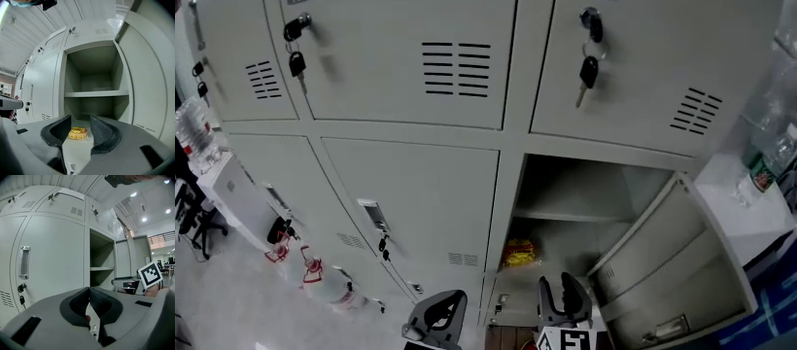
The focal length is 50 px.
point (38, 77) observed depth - 22.4 centimeters
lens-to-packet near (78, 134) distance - 16.7 centimeters
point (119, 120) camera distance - 28.9 centimeters
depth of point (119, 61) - 26.7 centimeters
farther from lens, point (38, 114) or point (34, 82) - Point (34, 82)
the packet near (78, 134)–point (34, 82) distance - 38.9 centimeters
